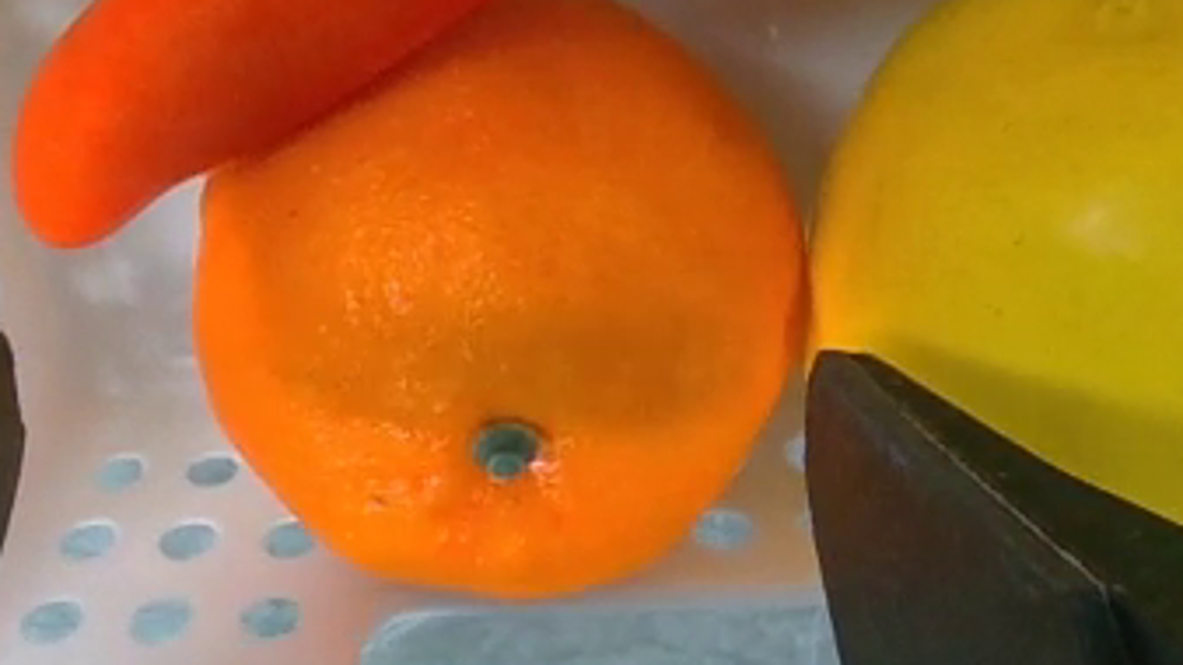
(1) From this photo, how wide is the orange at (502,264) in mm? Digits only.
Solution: 67
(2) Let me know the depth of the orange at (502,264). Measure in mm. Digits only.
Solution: 155
